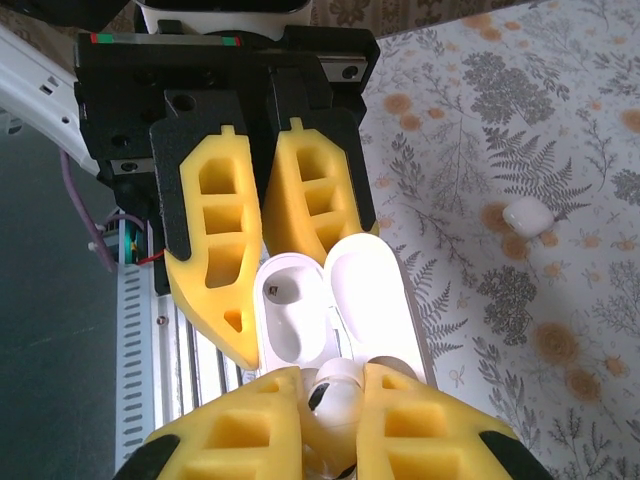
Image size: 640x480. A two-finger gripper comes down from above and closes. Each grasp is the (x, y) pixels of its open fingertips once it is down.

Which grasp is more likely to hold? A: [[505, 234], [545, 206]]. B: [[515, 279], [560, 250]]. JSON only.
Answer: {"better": "A", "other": "misses"}

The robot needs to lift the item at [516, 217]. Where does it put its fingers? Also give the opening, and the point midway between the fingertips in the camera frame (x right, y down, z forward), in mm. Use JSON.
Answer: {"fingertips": [[495, 196], [557, 246]], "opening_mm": 87, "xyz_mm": [229, -22, 438]}

